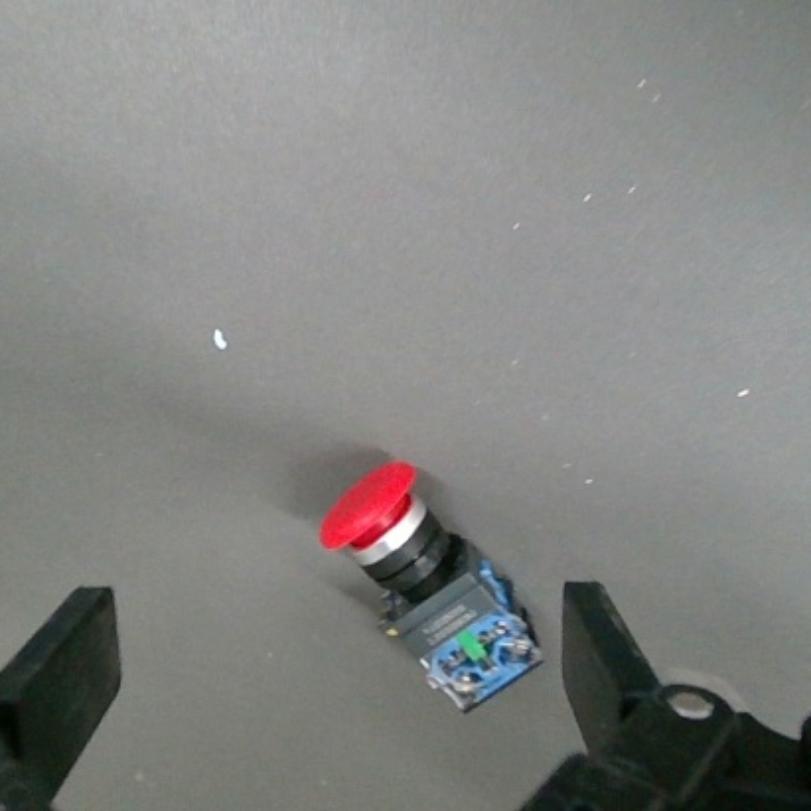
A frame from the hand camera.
end effector tip to the red-capped button distance: 0.075 m.
